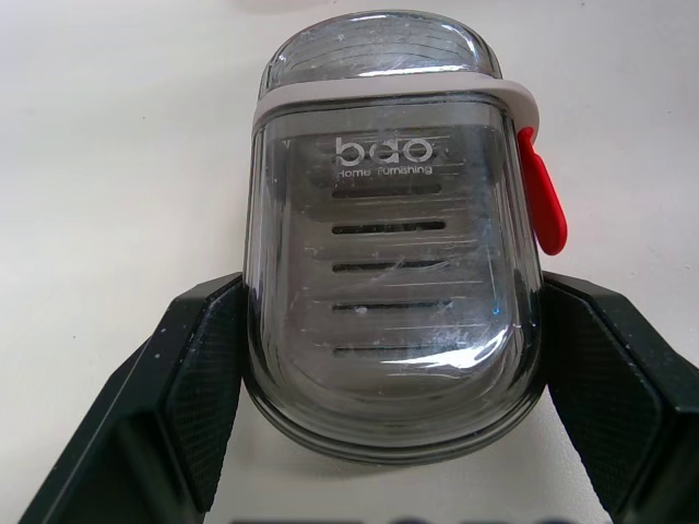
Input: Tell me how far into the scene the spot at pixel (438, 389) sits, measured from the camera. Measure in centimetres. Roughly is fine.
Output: It's roughly 8 cm from the lens.
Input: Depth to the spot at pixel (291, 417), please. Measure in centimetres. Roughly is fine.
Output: I'd say 8 cm.
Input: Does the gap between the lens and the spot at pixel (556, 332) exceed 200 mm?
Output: No
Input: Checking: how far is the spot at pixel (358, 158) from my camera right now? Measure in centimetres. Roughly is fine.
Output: Around 10 cm.
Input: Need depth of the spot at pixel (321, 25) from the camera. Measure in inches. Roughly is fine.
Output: It's 5 in away.
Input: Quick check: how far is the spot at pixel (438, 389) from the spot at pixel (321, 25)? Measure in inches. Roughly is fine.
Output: 4 in or so.
